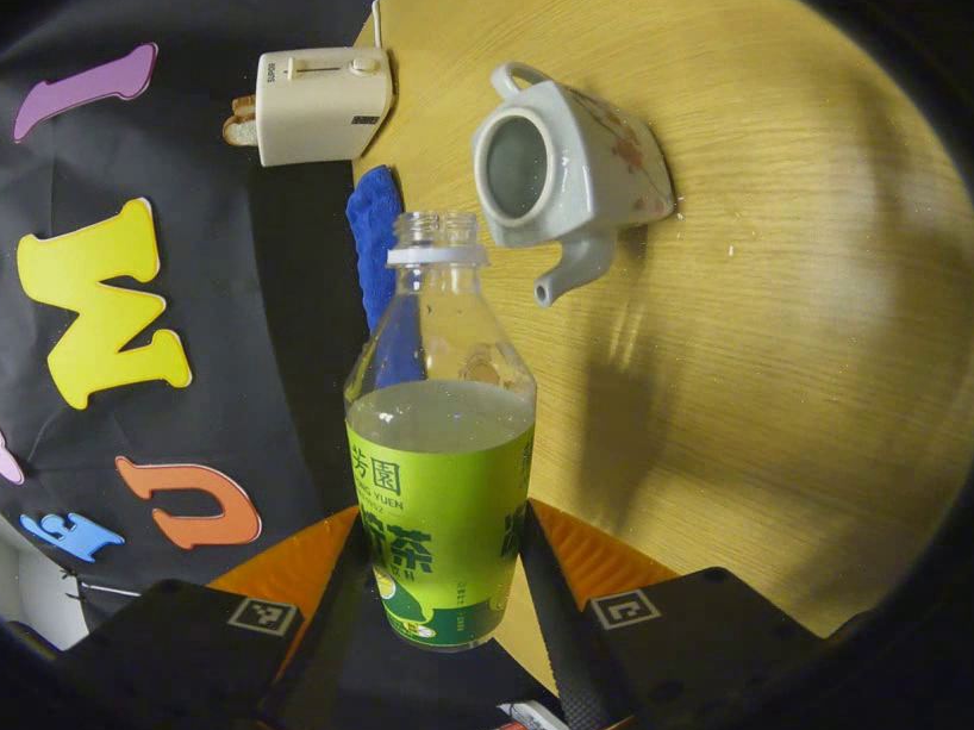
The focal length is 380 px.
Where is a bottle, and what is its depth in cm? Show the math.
Pixel: (441, 388)
Endpoints: (348, 431), (532, 431)
Apparent span = 532 - 348 = 184 px
True span ≈ 5.0 cm
Distance = focal length * true span / apparent span = 380 * 5.0 / 184 = 10.3 cm
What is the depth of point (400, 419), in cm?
9.4
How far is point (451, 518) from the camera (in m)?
0.09
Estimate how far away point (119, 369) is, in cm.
47.7
